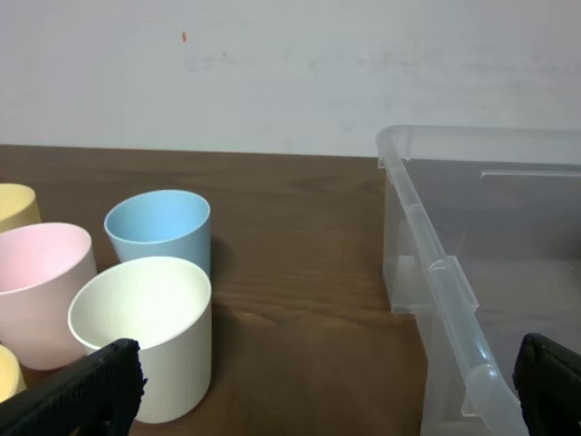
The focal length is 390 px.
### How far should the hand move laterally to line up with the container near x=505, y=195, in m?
0.164 m to the right.

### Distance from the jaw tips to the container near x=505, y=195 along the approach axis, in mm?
251 mm.

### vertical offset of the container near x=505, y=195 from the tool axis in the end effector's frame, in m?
0.062 m down.

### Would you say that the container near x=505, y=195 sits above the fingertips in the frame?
Yes.

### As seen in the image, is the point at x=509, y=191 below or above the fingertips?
Above.

